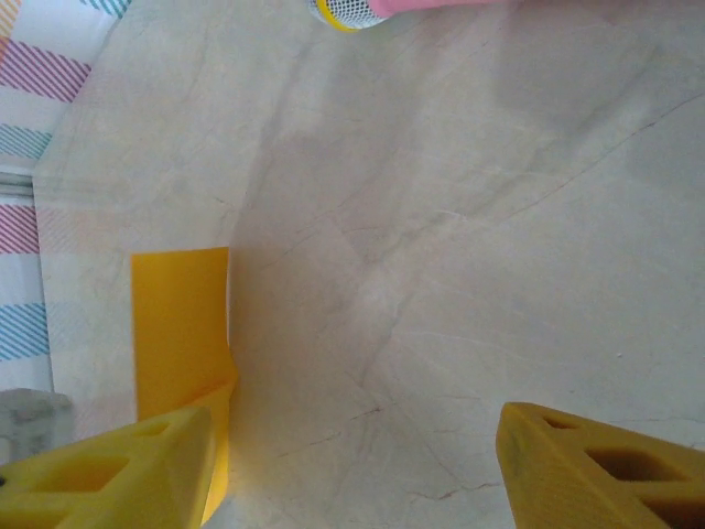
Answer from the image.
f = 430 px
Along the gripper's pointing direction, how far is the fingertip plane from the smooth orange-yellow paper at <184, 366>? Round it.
I'd say 16 cm.
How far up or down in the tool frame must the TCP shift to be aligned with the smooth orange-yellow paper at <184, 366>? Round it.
It's 11 cm down.
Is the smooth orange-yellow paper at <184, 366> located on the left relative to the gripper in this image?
yes
